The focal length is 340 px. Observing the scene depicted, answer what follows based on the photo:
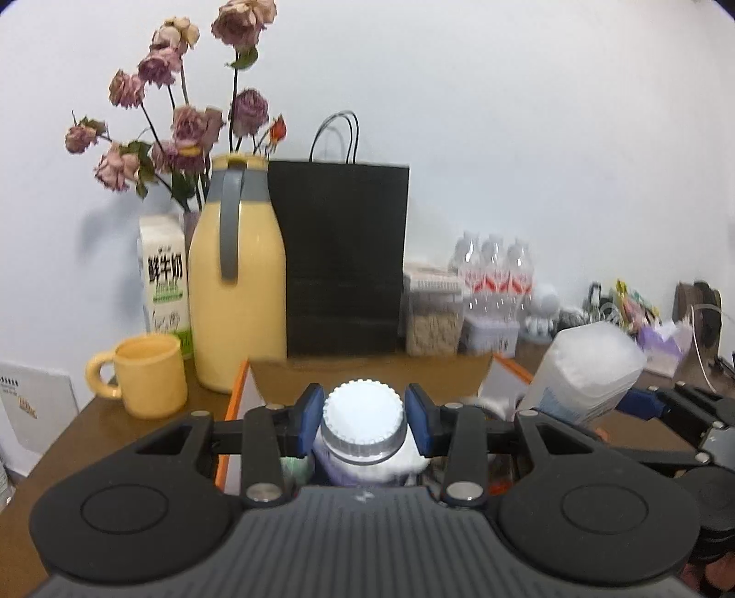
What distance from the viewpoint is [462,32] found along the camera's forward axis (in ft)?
1.827

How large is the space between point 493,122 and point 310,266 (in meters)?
0.499

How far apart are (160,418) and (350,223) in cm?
40.3

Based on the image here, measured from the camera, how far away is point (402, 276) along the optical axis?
56.8 cm

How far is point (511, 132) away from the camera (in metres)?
0.638

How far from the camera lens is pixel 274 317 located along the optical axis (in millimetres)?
446

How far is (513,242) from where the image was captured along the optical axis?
706 mm

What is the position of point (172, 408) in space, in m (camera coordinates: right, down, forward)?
(-0.237, 0.125, 0.363)

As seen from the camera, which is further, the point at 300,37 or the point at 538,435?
the point at 300,37

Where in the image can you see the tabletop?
(138, 428)

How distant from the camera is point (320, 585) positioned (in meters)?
0.037

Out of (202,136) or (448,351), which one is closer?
(202,136)

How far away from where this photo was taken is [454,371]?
43.4cm

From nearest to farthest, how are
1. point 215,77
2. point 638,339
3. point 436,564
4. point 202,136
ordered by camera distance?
point 436,564, point 202,136, point 215,77, point 638,339

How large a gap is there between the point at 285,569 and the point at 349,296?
0.533 m

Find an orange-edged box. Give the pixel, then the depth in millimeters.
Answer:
[237,400], 292 millimeters

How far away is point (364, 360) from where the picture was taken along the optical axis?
411 mm

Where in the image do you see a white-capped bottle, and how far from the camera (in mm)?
(363, 414), 130 mm

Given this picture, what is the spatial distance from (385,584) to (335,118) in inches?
26.95

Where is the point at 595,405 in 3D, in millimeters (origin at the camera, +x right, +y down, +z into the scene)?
(117, 50, 141)
